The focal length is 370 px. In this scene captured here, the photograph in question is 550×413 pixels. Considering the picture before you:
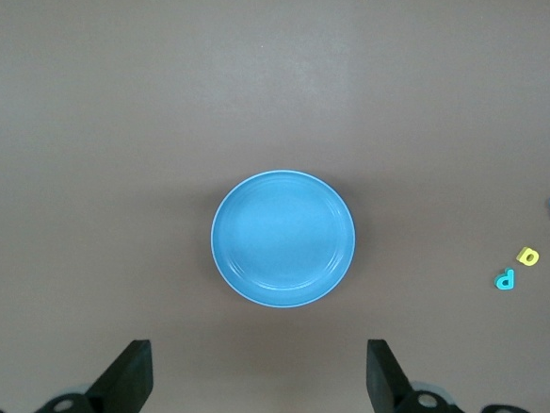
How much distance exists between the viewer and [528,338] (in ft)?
1.82

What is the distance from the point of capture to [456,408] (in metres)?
0.10

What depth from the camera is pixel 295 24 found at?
46.5 centimetres

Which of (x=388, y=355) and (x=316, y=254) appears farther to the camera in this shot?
(x=316, y=254)

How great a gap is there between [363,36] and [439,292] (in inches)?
14.96

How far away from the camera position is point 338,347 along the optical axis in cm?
56.2

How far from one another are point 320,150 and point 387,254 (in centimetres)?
18.0

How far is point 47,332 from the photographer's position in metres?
0.56

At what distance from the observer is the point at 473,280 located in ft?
1.75

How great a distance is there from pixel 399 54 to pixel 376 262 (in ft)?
0.94

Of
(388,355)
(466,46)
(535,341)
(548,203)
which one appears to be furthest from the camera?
(535,341)

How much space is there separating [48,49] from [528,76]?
0.63 meters

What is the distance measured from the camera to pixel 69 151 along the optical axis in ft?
1.66

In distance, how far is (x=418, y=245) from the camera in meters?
0.52

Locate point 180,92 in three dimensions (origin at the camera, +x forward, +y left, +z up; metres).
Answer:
(0.486, 0.125, 0.150)

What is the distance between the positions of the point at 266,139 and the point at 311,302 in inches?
9.78

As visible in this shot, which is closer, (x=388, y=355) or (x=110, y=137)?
(x=388, y=355)

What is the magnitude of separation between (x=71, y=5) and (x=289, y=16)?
27.7cm

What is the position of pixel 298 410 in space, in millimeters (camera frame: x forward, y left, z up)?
(588, -38, -333)

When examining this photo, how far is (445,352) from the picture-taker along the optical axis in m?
0.56

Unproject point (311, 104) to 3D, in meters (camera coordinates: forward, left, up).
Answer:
(0.485, -0.048, 0.136)

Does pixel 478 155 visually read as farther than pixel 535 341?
No

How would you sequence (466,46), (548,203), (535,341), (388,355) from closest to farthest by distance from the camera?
(388,355) → (466,46) → (548,203) → (535,341)
